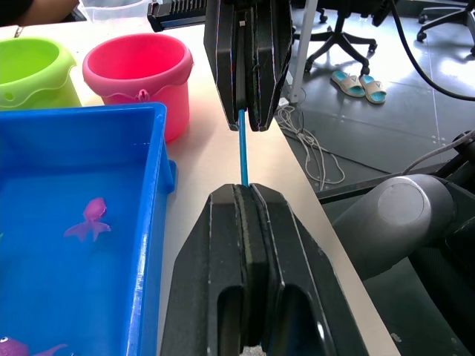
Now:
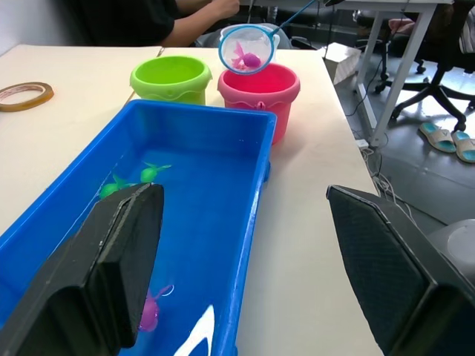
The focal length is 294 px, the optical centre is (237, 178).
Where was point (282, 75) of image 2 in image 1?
[167, 48]
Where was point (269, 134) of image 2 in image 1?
[157, 135]
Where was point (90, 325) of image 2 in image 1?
on the gripper
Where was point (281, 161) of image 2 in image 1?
[189, 156]
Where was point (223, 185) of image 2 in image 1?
[115, 210]
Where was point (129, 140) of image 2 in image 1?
out of view
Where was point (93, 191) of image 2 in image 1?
out of view
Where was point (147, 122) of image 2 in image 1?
out of view
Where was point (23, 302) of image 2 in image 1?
on the gripper
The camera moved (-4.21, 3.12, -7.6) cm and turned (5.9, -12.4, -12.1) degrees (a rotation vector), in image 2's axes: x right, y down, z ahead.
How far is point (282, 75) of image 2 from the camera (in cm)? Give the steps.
Same point in image 1: (167, 48)
Lens distortion: small
Without the rotation = (167, 48) rotated by (-5.9, 12.4, 12.1) degrees = (257, 80)
Disparity in x = 257 - 282 = -25 px
Pixels from centre = 257 - 237 = 20 px
Depth = (focal length * move right - pixels from centre * move ahead) / disparity = (294 * (-4.21) - 20 * (-7.6)) / (-25) = (-1237.74 - (-152)) / (-25) = -1085.74 / (-25) = 43.4 cm
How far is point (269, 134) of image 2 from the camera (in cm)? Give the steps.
Same point in image 1: (157, 135)
Lens distortion: small
Without the rotation = (157, 135) rotated by (-5.9, 12.4, 12.1) degrees = (230, 158)
Disparity in x = 230 - 269 = -39 px
Pixels from centre = 230 - 237 = -7 px
Depth = (focal length * move right - pixels from centre * move ahead) / disparity = (294 * (-4.21) - (-7) * (-7.6)) / (-39) = (-1237.74 - 53.2) / (-39) = -1290.94 / (-39) = 33.1 cm
